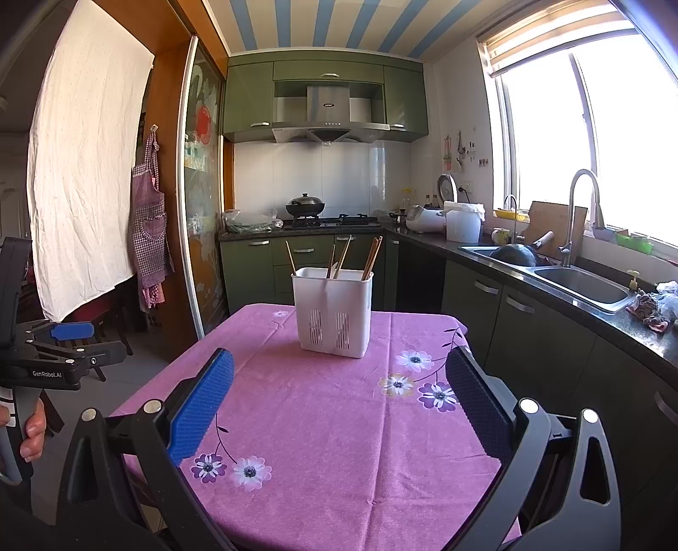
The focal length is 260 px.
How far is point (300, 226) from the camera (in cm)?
203.5
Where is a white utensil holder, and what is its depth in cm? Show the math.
Location: (333, 308)
Endpoints: (295, 310), (370, 314)
Apparent span = √((370 - 295)² + (314 - 310)²) = 75 px
Real span ≈ 14.1 cm
Distance = focal length · real span / apparent span = 260 · 14.1 / 75 = 48.9 cm
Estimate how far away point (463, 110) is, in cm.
149.6
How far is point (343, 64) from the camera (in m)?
1.657
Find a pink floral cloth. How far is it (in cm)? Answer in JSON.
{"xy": [326, 452], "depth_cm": 27.9}
